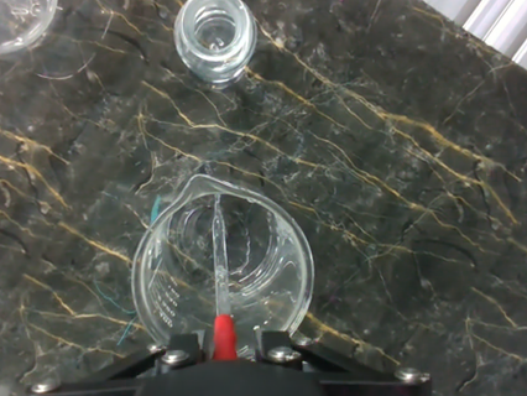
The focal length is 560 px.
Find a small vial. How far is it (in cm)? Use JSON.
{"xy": [214, 24], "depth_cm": 33.8}
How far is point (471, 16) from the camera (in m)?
0.364
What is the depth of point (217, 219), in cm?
36.8
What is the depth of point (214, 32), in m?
0.346
